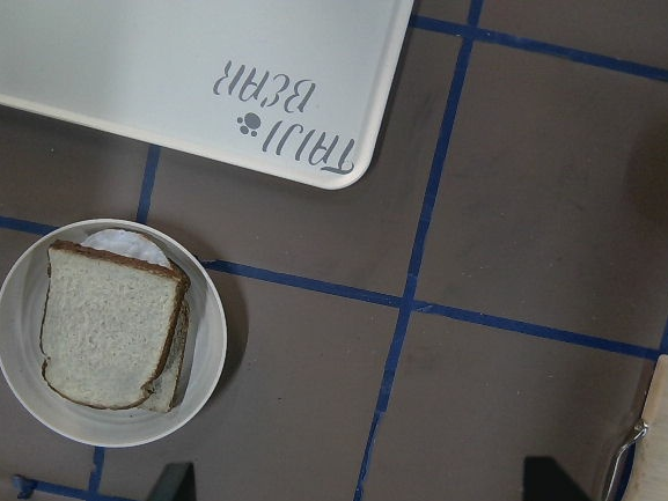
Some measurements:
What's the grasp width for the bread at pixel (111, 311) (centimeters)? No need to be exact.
11cm.
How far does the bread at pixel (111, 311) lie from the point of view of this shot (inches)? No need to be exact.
17in.
